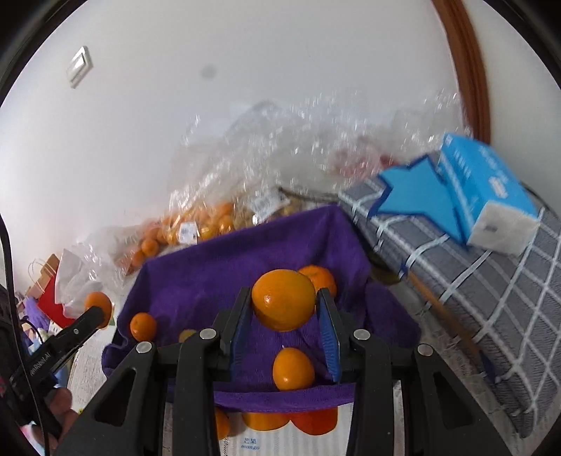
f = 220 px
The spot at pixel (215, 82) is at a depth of 299mm.
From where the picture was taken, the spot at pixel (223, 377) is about 64mm away.
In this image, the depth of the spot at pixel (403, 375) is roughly 61mm.
